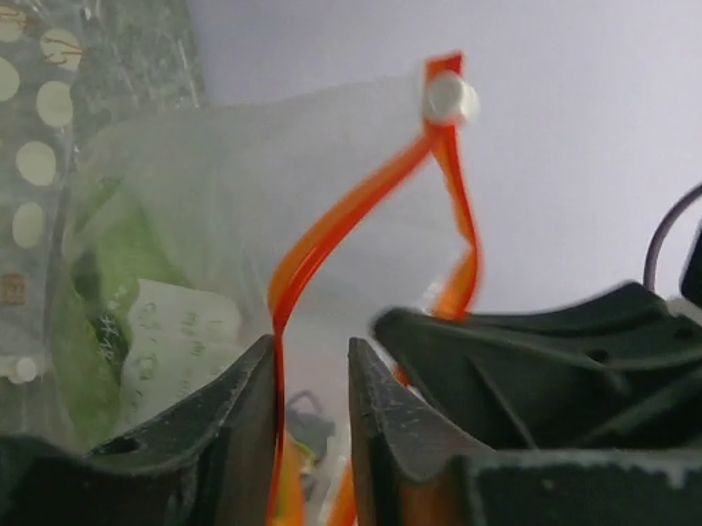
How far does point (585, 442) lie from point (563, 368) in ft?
0.09

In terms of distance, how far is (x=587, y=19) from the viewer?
23.59 inches

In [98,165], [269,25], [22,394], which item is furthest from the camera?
[269,25]

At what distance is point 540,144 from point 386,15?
23.5cm

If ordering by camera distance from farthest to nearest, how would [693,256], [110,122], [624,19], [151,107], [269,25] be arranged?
[269,25], [624,19], [151,107], [110,122], [693,256]

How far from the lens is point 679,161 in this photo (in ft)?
2.09

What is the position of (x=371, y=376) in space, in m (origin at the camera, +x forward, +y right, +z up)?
(0.115, 0.004, -0.025)

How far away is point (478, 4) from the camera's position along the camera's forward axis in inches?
24.07

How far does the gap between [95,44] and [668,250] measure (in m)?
0.68

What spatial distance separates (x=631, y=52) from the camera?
0.60 m

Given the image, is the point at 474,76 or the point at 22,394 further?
the point at 474,76

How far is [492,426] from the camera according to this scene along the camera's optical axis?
20.5 centimetres

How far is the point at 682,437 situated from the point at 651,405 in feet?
0.06

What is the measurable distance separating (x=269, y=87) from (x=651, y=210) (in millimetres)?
492

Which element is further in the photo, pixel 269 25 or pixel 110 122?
pixel 269 25

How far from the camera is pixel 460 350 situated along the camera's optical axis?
0.654 feet

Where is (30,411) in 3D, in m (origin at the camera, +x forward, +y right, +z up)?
(0.345, -0.213, -0.099)

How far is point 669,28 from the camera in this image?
1.940 ft

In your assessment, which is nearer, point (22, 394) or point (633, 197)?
point (22, 394)

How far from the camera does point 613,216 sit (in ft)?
2.19

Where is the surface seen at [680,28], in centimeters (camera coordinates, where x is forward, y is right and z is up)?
(59.0, 35.4, 25.2)

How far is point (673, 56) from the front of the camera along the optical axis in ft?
1.97

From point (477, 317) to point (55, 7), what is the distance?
401 mm
